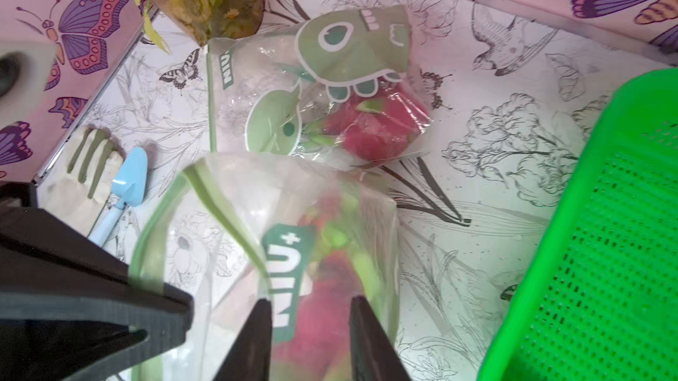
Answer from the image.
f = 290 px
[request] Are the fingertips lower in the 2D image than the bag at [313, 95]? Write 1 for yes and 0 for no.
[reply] 1
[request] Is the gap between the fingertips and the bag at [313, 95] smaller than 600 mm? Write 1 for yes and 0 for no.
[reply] 1
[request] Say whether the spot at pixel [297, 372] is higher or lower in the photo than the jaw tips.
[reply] lower
